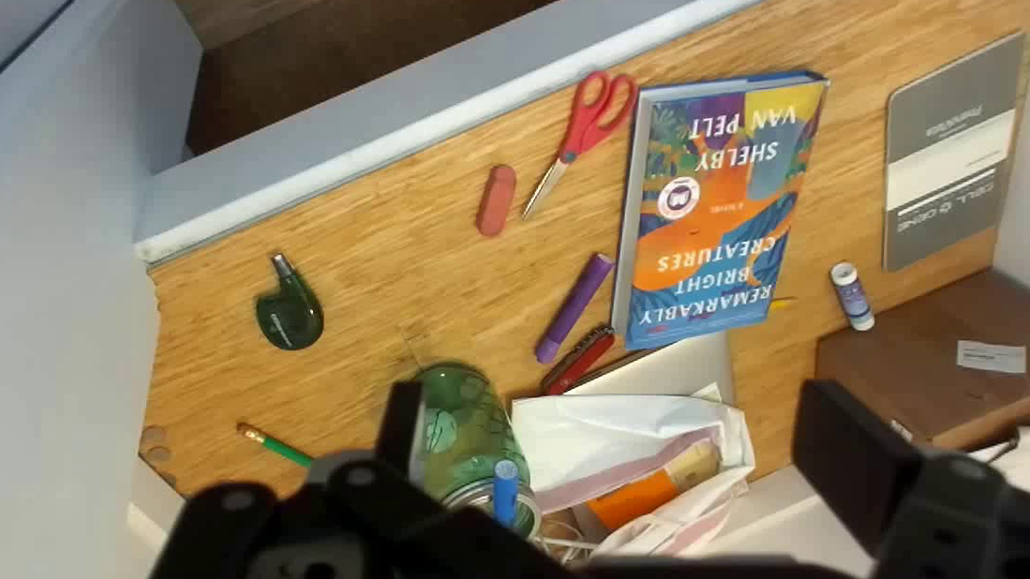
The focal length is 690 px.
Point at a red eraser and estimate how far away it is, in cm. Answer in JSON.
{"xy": [495, 200], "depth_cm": 54.6}
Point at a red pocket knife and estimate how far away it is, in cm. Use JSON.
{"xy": [578, 361], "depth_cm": 67.2}
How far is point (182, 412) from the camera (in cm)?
59.6
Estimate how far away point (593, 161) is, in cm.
56.2
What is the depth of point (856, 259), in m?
0.710
